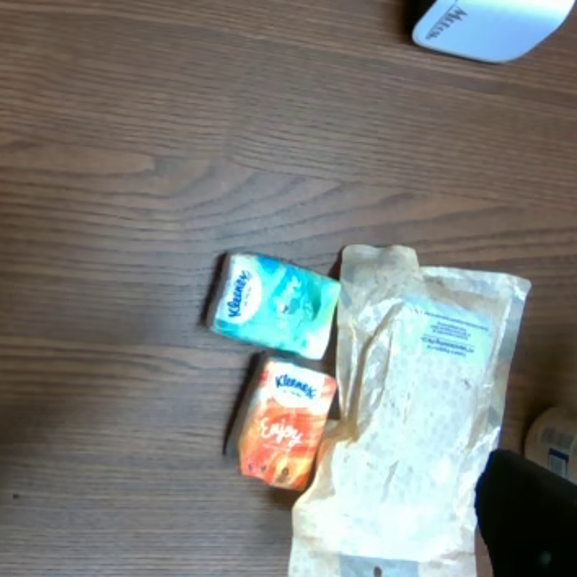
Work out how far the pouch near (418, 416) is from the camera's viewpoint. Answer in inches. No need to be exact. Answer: 13
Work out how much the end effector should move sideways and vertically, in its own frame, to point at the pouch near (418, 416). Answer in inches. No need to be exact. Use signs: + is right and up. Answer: (5, -6)
